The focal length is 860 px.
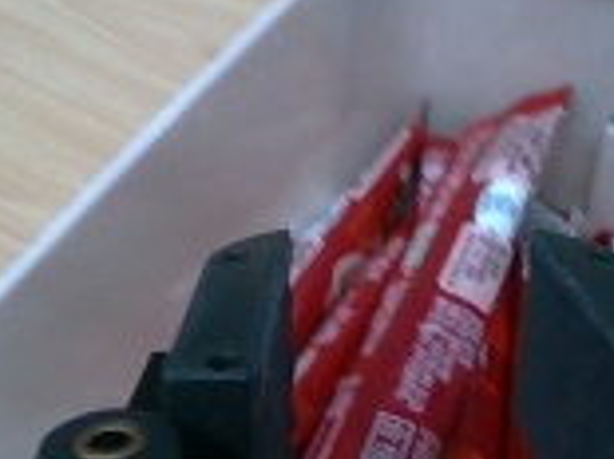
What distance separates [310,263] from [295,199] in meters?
0.014

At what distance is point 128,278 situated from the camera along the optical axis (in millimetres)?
151

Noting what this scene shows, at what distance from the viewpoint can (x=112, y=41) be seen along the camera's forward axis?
35.2 centimetres

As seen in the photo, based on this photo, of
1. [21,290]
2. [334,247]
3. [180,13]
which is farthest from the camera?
[180,13]

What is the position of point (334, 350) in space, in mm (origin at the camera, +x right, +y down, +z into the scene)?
(5, 22, 157)

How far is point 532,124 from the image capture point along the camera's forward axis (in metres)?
0.180

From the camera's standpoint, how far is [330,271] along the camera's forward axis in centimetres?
18.1

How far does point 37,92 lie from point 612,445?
303mm

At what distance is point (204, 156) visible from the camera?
0.512 ft

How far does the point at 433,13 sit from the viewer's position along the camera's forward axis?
188 mm

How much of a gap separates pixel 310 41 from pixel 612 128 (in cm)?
6.6

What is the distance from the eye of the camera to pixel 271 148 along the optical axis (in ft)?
0.565

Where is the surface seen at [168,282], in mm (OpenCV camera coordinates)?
(-26, 10, 160)

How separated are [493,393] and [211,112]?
2.74 inches

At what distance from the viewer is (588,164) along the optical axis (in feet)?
0.635

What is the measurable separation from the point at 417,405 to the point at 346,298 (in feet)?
0.126

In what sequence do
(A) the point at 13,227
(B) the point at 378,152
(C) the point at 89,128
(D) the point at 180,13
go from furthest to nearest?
(D) the point at 180,13 > (C) the point at 89,128 > (A) the point at 13,227 > (B) the point at 378,152

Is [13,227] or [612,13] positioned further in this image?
[13,227]

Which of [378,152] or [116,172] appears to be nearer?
[116,172]

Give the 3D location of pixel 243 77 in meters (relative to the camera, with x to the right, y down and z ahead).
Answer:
(-0.011, -0.027, 0.157)

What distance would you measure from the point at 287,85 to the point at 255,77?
1.0 cm

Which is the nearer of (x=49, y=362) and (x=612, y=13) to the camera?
(x=49, y=362)

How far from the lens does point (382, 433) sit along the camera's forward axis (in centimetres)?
13.2
